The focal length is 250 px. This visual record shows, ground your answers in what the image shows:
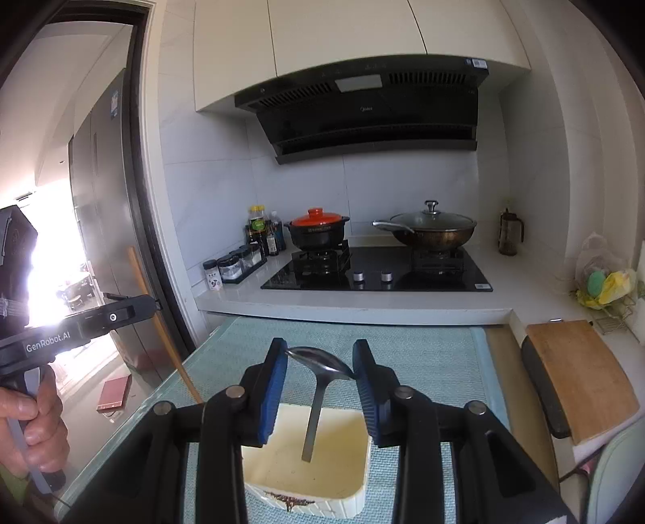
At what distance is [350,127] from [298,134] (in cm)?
22.1

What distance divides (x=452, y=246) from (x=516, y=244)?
1.357 ft

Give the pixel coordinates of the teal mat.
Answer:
(423, 362)

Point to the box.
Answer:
(343,489)

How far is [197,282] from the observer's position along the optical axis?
0.853 m

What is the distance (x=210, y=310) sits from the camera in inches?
32.55

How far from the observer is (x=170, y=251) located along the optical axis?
0.722m

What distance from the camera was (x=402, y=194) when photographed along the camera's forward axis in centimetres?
100.8

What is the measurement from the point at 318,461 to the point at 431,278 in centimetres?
63.0

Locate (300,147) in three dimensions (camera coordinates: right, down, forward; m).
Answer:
(-0.080, -0.572, 0.972)

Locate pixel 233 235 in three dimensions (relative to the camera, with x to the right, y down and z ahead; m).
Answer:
(-0.381, -0.197, 1.057)

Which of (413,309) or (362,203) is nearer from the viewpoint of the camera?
(413,309)

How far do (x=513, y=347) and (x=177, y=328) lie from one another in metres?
1.106

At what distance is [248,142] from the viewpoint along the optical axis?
110.1 centimetres

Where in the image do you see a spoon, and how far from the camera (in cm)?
(318, 362), 11.4 cm

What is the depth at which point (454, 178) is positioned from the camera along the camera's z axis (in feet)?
2.944

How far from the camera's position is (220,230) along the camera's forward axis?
97.2 centimetres

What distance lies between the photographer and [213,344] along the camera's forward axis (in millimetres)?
657

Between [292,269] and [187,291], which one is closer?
[187,291]
